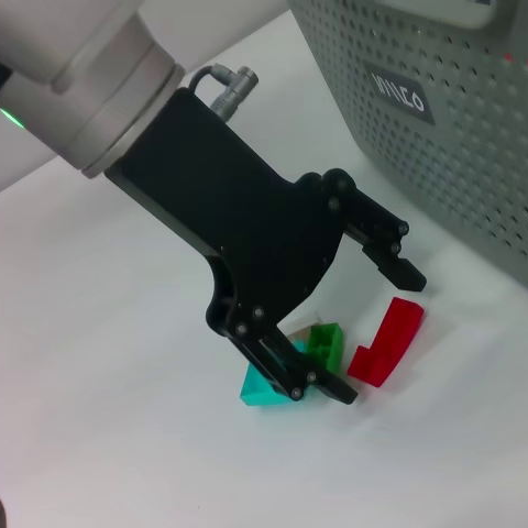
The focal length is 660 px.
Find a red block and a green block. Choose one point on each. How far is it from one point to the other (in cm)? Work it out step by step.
Red block: at (373, 363), depth ≈ 32.4 cm
Green block: at (325, 347), depth ≈ 34.7 cm
Gap across the image ≈ 2.4 cm
Depth gap = 34.7 - 32.4 = 2.3 cm
Straight-line distance = √(gap across the image² + depth gap²) = √(2.4² + 2.3²) = 3.3 cm
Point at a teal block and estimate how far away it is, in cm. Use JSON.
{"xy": [256, 393], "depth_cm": 33.9}
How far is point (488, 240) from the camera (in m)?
0.322
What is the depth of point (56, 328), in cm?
48.1
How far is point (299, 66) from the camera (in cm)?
60.7
